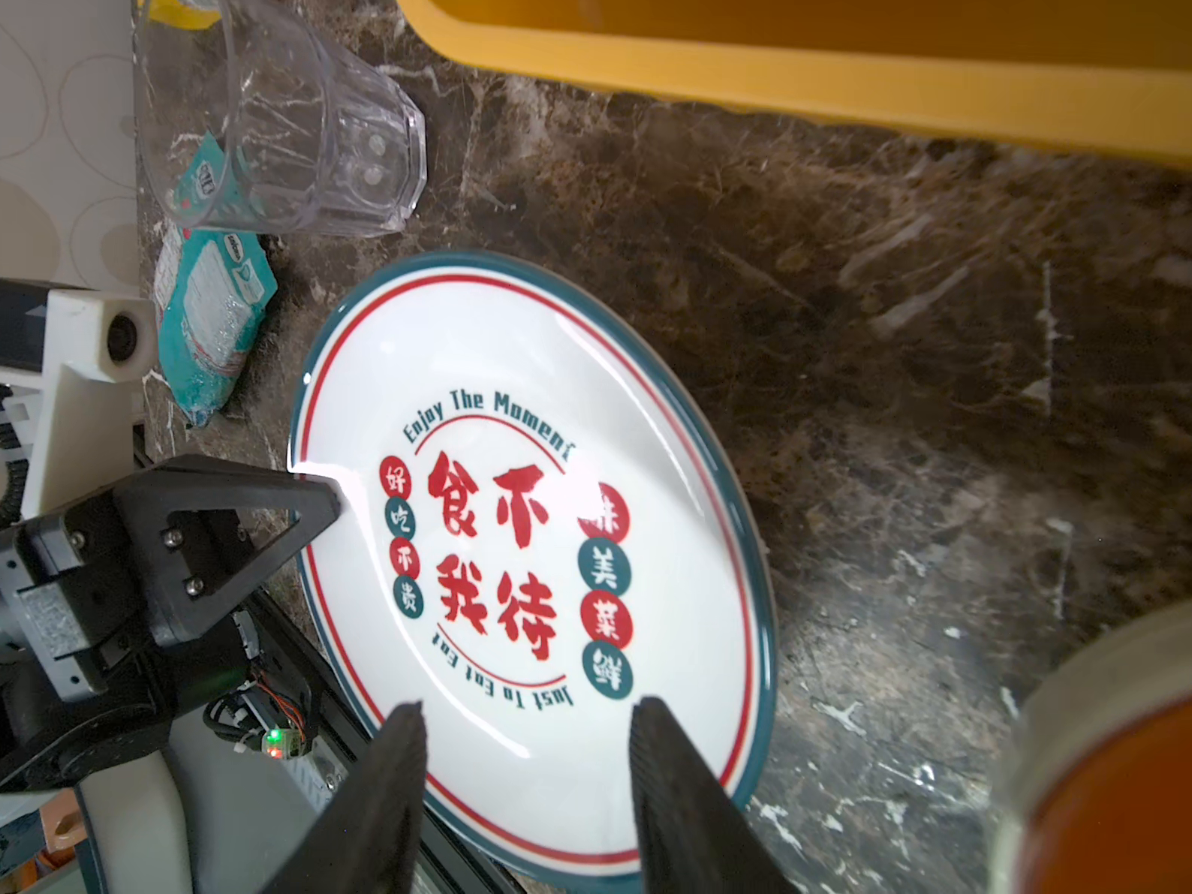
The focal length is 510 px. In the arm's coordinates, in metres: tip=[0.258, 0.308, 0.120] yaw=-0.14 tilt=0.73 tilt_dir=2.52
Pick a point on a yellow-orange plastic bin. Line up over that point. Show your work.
Yellow-orange plastic bin: at (1108, 73)
Where the gripper would land: (659, 602)
Error right in the picture ≈ 0.068 m
Error up in the picture ≈ 0.097 m
Picture right, in the arm's axes = (cos(yaw), sin(yaw)) = (cos(-0.14), sin(-0.14)) = (0.990, -0.140)
Picture up, in the arm's axes = (-sin(yaw), cos(yaw)) = (0.140, 0.990)
Move = error right × picture right + error up × picture up = 0.068 × (0.990, -0.140) + 0.097 × (0.140, 0.990) = (0.081, 0.087) m
New position = tip + move = (0.258, 0.308) + (0.081, 0.087) = (0.339, 0.395) m
Length of the move = √(0.081² + 0.087²) = 0.119 m
Already lined up (within 0.02 m)? 0.119 ≥ 0.02, so no
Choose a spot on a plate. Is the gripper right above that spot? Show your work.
Plate: at (537, 579)
Where the gripper would land: (659, 602)
Error right in the picture ≈ -0.045 m
Error up in the picture ≈ -0.007 m (measured in the arm's xy plane; from this camera angle, the point appears above the landing spot)
Picture right, in the arm's axes = (cos(yaw), sin(yaw)) = (cos(-0.14), sin(-0.14)) = (0.990, -0.140)
Picture up, in the arm's axes = (-sin(yaw), cos(yaw)) = (0.140, 0.990)
Move = error right × picture right + error up × picture up = -0.045 × (0.990, -0.140) + (-0.007) × (0.140, 0.990) = (-0.046, -0.001) m
New position = tip + move = (0.258, 0.308) + (-0.046, -0.001) = (0.212, 0.307) m
Length of the move = √((-0.046)² + (-0.001)²) = 0.046 m
Lined up (within 0.02 m)? 0.046 ≥ 0.02, so no
